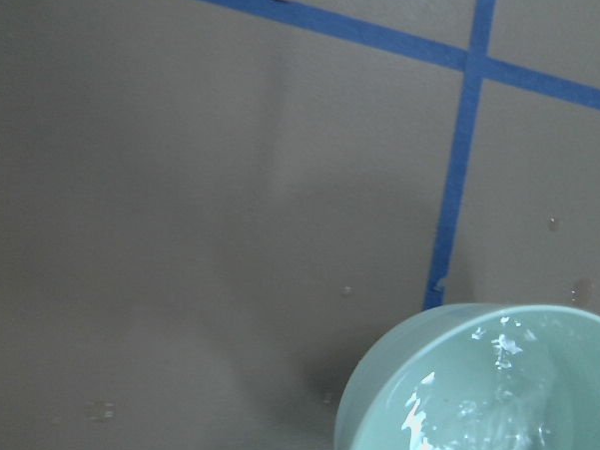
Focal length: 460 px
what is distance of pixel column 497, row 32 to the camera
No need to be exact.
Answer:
211 millimeters
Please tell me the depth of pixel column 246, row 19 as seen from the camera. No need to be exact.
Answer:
190 millimeters
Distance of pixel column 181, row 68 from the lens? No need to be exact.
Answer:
186 millimeters
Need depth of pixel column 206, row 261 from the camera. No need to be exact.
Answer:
193 millimeters
